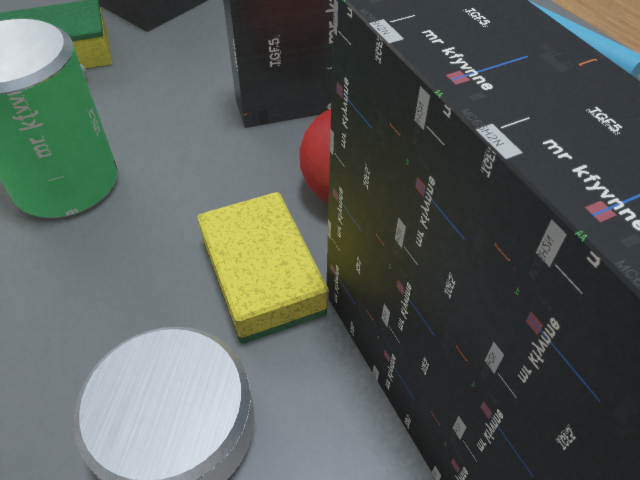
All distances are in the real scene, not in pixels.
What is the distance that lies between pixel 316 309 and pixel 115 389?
0.389ft

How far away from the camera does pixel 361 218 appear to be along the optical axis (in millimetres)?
263

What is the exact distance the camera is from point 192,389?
28.6 centimetres

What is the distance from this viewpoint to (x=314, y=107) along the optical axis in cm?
46.7

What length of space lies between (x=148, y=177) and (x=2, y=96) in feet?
0.402

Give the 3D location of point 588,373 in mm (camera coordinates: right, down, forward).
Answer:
(70, 35, 153)

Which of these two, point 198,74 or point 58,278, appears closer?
point 58,278

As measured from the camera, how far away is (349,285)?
1.027 feet

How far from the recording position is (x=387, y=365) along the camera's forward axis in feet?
0.987

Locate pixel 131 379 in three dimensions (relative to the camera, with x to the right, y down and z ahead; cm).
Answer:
(-9.3, 6.9, 28.9)

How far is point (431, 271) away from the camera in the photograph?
217mm

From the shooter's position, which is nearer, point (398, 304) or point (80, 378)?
point (398, 304)

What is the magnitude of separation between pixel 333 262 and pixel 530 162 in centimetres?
18.1

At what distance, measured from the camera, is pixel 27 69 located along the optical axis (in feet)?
1.070

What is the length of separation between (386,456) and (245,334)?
10.1 centimetres

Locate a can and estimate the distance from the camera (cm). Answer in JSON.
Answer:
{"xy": [165, 409], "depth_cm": 27.9}

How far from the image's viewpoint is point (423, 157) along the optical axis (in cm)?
19.3

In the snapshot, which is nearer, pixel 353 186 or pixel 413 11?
pixel 413 11
